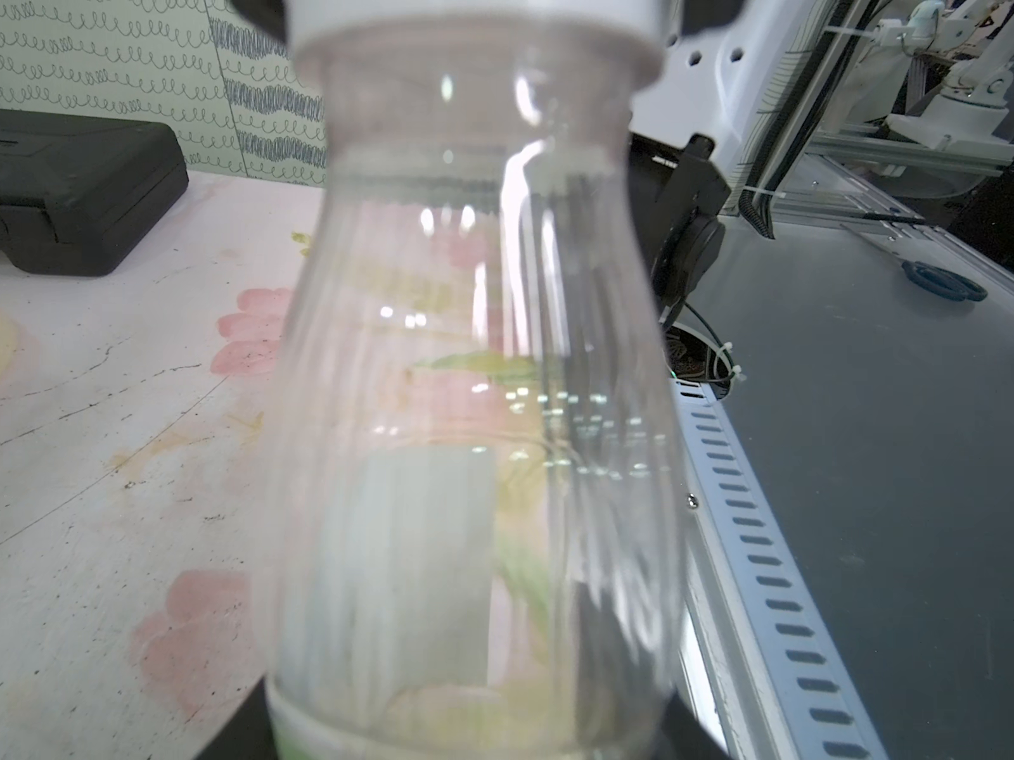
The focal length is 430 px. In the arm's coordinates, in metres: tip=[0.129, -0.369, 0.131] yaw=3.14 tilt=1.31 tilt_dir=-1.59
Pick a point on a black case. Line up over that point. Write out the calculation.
Black case: pixel (55, 188)
Spot straight below the gripper: (447, 734)
Gap right in the image ≈ -0.309 m
Gap up in the image ≈ 0.298 m
Image right, in the arm's axes = (cos(yaw), sin(yaw)) = (cos(3.14), sin(3.14)) = (-1.000, 0.002)
Image up, in the arm's axes = (-sin(yaw), cos(yaw)) = (-0.002, -1.000)
Move = gap right · image right + gap up · image up = -0.309 · (-1.000, 0.002) + 0.298 · (-0.002, -1.000) = (0.308, -0.299) m
New position = tip + move = (0.129, -0.369) + (0.308, -0.299) = (0.437, -0.668) m
Distance to move = √(0.308² + (-0.299)²) = 0.429 m
Already lined up (within 0.02 m)? 0.429 ≥ 0.02, so no
